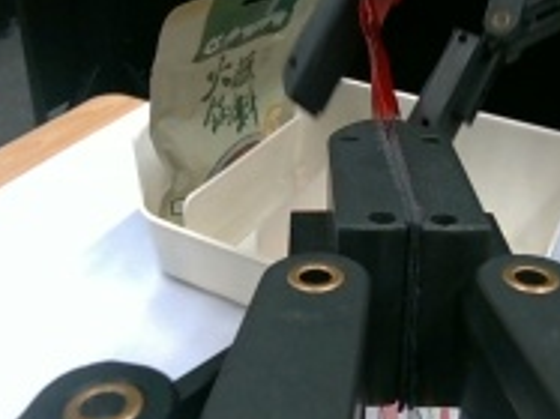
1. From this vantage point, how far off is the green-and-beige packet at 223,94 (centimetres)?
Close to 38.1 centimetres.
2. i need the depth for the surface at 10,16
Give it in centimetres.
I'd estimate 253.3 centimetres.
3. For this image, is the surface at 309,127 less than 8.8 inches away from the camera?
no
